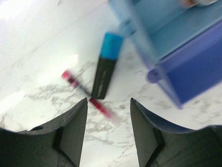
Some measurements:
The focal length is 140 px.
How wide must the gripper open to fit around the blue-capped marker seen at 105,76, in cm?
2.6 centimeters
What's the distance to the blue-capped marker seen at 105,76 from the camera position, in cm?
20.7 centimeters
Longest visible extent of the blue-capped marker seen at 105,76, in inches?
4.1 inches
